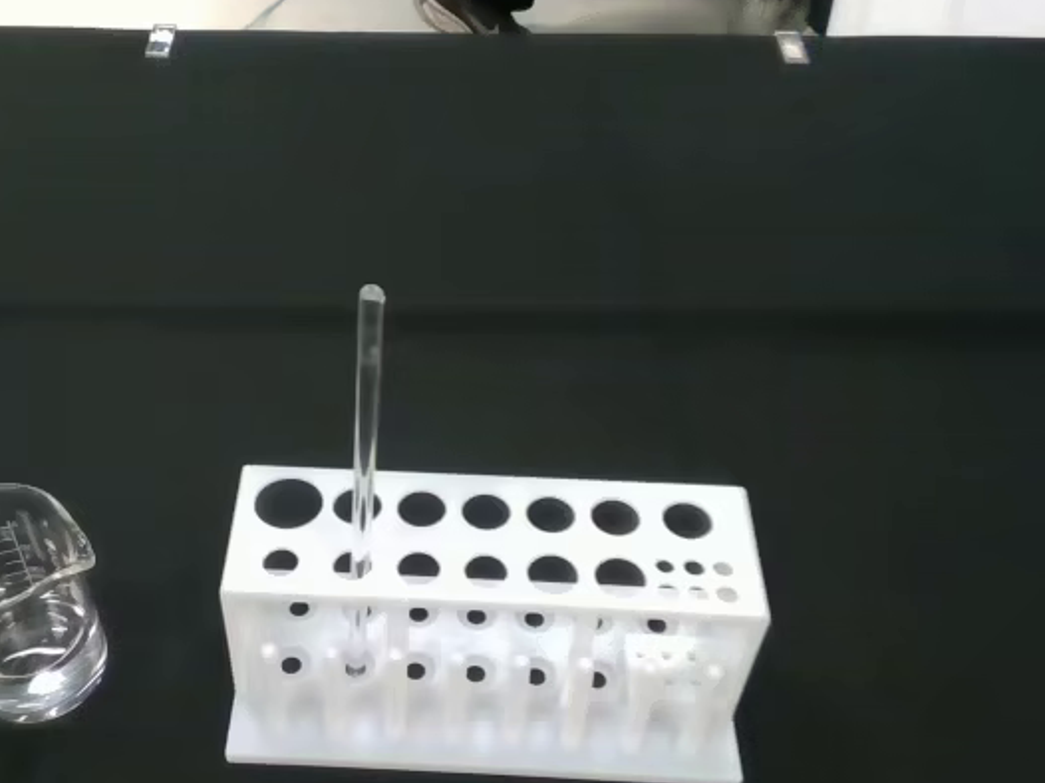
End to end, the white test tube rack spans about 226 mm.
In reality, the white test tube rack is 132 mm wide.
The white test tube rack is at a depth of 511 mm.
